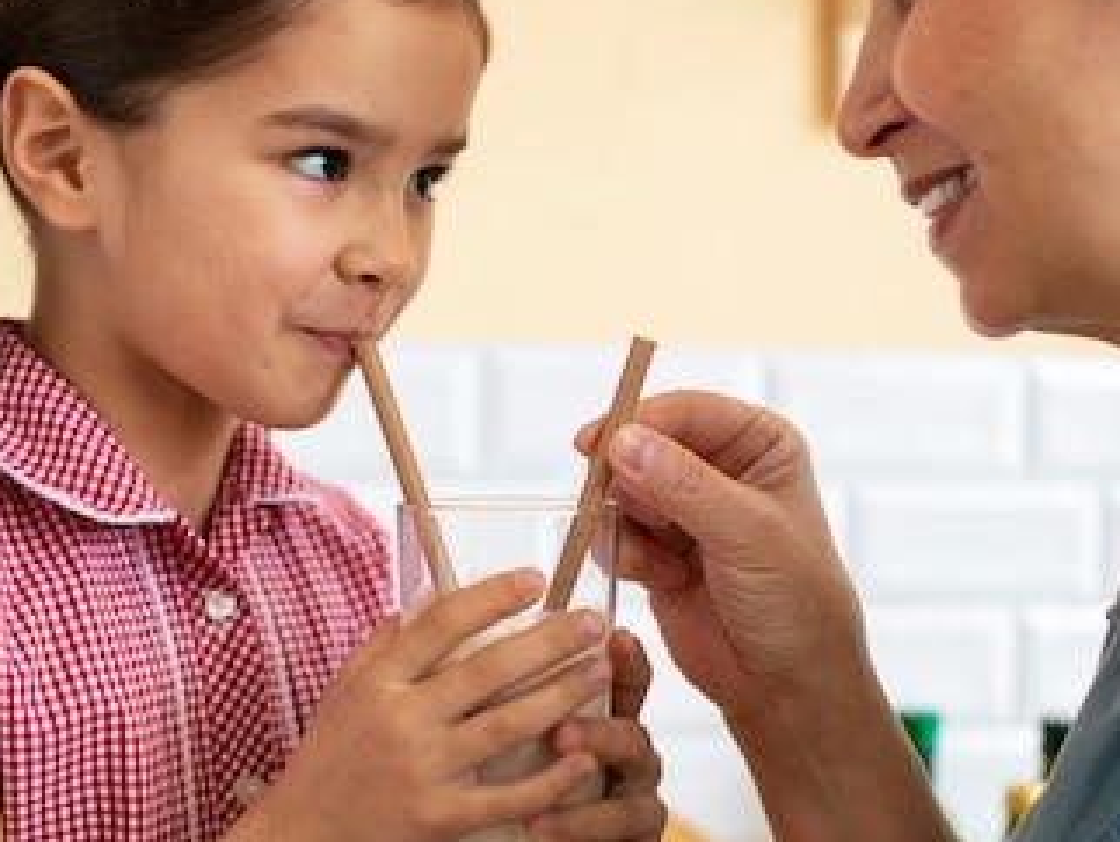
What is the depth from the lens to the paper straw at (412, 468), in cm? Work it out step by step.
Opposite edges: (362, 339), (448, 592)
Actual size parallel to the image plane ≈ 12.6 cm
Size in pixels = √((448 - 362)² + (592 - 339)²) = 267 px
Focal length ≈ 2300 px
Depth = focal length × actual size / size in pixels = 2300 × 12.6 / 267 = 108.5 cm
